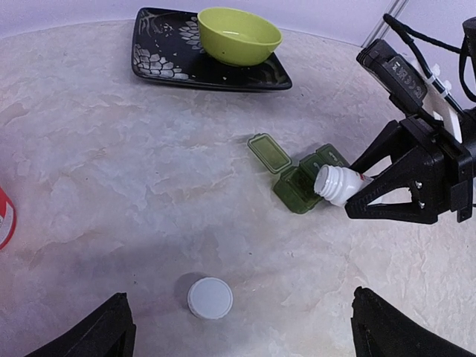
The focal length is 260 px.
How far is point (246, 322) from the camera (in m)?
0.170
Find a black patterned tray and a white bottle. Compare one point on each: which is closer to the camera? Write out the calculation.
Black patterned tray: at (169, 55), depth ~ 29.5 cm
White bottle: at (338, 184), depth ~ 19.8 cm
Compare the depths: 19.8 < 29.5
Closer to the camera: white bottle
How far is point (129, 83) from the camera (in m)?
0.262
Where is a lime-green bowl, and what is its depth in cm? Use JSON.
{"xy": [233, 26], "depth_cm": 33.5}
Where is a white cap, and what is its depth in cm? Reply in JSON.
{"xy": [210, 295], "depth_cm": 16.2}
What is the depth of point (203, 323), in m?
0.161
